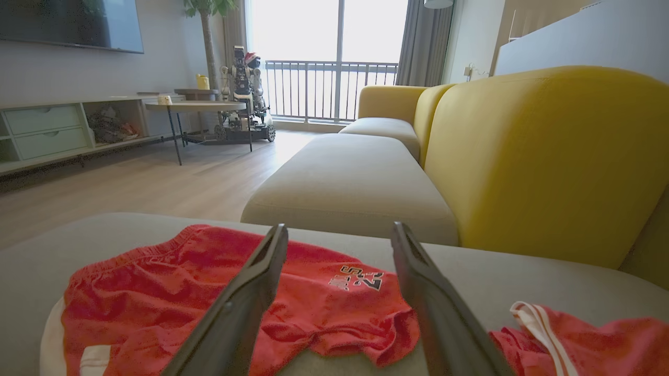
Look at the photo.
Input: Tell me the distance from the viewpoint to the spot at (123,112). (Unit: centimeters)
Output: 203.5
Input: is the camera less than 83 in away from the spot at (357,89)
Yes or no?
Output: No
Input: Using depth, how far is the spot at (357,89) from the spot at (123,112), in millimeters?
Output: 2397
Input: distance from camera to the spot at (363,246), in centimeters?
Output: 40.9
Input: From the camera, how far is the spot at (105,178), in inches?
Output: 65.8
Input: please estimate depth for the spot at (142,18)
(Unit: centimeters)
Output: 211.6
